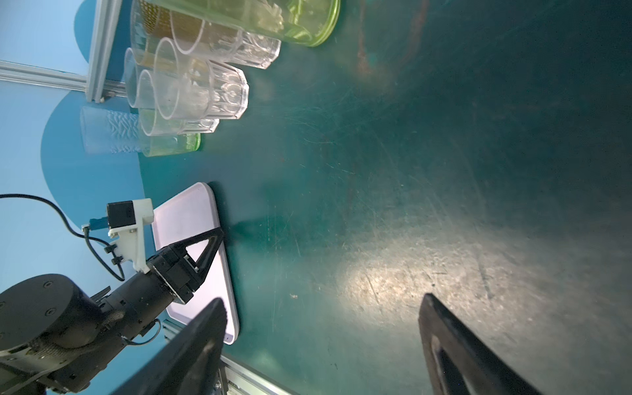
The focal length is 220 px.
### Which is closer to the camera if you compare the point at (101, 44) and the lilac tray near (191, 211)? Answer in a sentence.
I'd say the lilac tray near (191, 211).

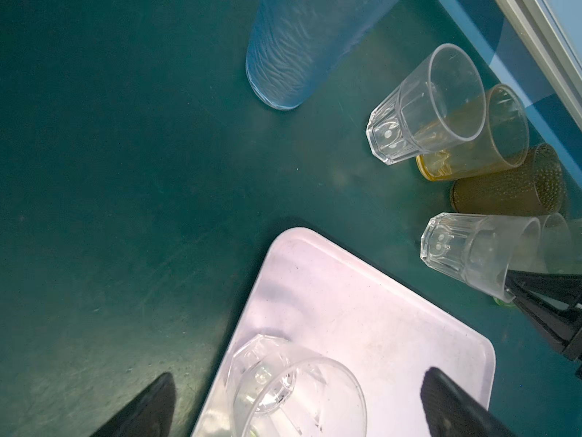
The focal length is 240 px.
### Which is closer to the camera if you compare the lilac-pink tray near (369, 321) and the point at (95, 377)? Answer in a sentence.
I'd say the point at (95, 377).

